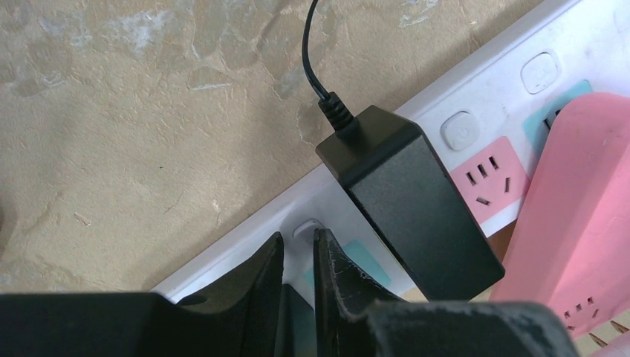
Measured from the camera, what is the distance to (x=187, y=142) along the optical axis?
6.40 inches

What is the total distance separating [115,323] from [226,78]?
14.1cm

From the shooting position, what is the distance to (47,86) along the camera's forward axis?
149mm

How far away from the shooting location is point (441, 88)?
14.0cm

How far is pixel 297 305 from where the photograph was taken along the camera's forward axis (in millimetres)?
155

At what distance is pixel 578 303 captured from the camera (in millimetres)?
148

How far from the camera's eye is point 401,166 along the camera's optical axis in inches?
3.76

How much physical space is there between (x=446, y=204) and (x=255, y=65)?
0.109 meters

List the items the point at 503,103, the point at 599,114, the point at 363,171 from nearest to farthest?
the point at 363,171 → the point at 599,114 → the point at 503,103

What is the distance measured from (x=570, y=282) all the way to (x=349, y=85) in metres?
0.136

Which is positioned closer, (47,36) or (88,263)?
(47,36)

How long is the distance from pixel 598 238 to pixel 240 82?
0.563 feet

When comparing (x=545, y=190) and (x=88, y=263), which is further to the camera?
(x=88, y=263)

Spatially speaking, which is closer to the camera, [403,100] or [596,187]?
[596,187]

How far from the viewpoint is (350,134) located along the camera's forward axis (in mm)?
112

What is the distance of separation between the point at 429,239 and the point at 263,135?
3.87 inches

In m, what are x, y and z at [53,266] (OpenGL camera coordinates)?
(-0.149, -0.048, -0.177)

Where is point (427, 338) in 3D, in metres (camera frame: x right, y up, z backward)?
(0.011, -0.016, -0.032)

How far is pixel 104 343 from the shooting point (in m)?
0.031

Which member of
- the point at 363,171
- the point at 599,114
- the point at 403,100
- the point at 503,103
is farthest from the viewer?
the point at 403,100

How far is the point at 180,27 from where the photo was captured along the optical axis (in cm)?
14.6

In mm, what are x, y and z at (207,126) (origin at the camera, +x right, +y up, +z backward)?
(-57, 28, -161)
